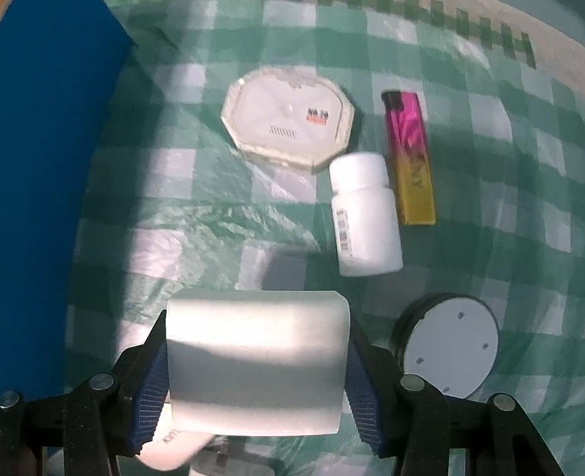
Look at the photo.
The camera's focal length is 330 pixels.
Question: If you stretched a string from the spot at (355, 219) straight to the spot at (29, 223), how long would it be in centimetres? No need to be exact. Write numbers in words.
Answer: sixteen centimetres

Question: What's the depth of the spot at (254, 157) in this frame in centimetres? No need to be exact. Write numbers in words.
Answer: seventeen centimetres

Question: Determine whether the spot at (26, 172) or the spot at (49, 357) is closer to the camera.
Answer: the spot at (26, 172)

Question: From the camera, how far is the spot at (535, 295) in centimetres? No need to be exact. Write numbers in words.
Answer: eighteen centimetres

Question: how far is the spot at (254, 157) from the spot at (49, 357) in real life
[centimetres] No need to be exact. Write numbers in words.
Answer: seventeen centimetres

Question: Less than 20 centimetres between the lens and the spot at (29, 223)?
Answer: yes

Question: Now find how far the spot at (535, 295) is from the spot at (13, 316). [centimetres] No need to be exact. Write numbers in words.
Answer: thirty-one centimetres

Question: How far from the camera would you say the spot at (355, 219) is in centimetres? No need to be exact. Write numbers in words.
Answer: fifteen centimetres

